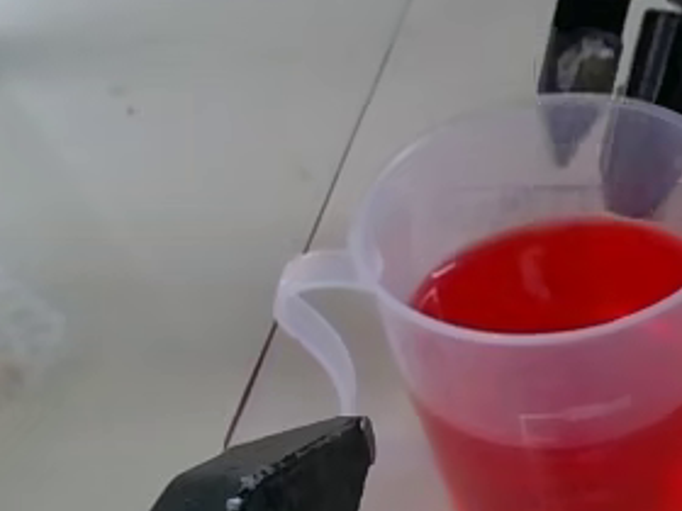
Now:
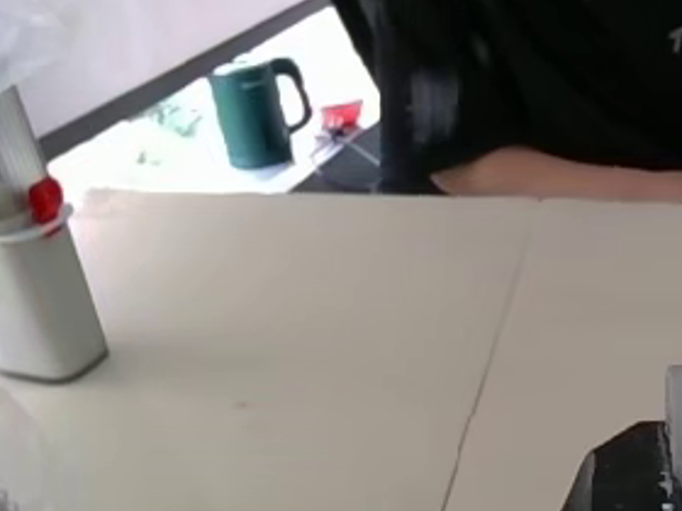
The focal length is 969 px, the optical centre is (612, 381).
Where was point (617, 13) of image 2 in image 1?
out of view
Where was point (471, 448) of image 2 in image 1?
[368, 120]
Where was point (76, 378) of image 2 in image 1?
out of view
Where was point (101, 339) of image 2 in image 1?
out of view
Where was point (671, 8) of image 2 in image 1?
out of view
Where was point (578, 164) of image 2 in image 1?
out of view
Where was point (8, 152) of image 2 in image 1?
out of view
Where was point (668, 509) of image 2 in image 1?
on the gripper
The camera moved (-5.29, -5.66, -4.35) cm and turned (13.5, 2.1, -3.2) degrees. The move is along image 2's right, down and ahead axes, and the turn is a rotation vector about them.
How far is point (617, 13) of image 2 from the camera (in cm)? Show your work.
In image 1: out of view, so can't triangulate
Estimated depth ≈ 91.1 cm
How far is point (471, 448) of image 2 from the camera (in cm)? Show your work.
In image 1: (368, 120)
Lens distortion: small
Without the rotation = (368, 120) rotated by (-13.5, -2.1, 3.2) degrees = (348, 339)
Parallax in x = 348 - 471 = -123 px
Pixels from centre = 348 - 612 = -264 px
Depth = (focal length * move right - pixels from centre * move ahead) / parallax = (969 * (-5.29) - (-264) * (-4.35)) / (-123) = (-5126.01 - 1148.4) / (-123) = -6274.41 / (-123) = 51.0 cm
